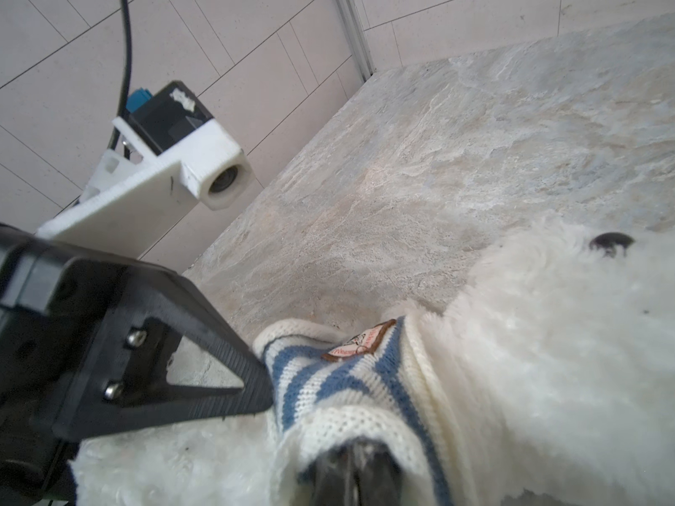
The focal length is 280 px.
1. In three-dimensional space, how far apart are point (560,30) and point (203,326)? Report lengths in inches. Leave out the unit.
24.7
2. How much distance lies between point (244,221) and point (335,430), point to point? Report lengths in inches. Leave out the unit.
19.7
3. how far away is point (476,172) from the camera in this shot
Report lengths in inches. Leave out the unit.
13.1
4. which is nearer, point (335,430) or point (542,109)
point (335,430)
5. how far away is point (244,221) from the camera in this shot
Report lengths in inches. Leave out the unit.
21.1
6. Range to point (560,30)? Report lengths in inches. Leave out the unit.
17.8
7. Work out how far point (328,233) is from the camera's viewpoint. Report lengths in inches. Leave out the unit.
15.6
